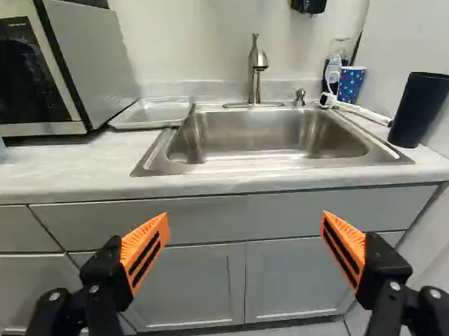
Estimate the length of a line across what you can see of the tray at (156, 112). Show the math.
Physical size ≈ 23.1 cm
Opposite edges: (120, 115), (188, 111)
Size in the image = √((188 − 120)² + (115 − 111)²) = 68 px
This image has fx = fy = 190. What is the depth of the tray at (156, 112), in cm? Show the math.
Depth = focal length × physical size / size in the image = 190 × 23.1 / 68 = 64.5 cm
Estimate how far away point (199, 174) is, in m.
0.401
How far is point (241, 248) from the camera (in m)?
0.525
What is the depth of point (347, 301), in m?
0.738
